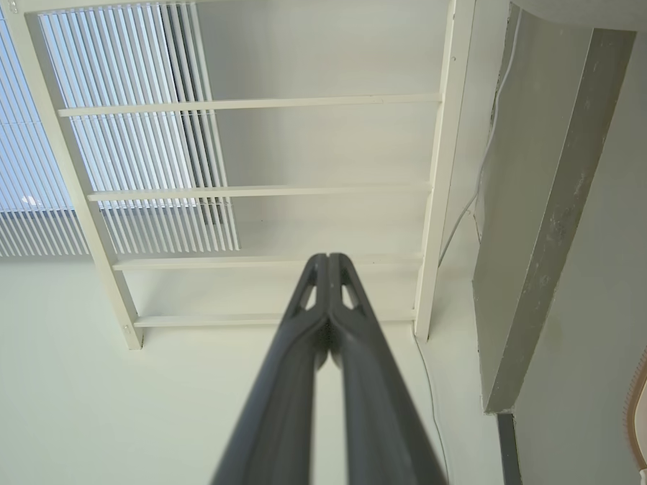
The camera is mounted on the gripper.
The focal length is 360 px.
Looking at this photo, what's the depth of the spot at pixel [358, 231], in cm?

112.2

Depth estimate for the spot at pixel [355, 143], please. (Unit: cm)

99.9

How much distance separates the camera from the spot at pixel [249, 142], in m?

0.996

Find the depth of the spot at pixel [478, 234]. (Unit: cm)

104.5

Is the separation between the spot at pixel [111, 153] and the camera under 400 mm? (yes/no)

no

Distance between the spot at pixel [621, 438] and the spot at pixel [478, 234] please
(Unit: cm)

58.0

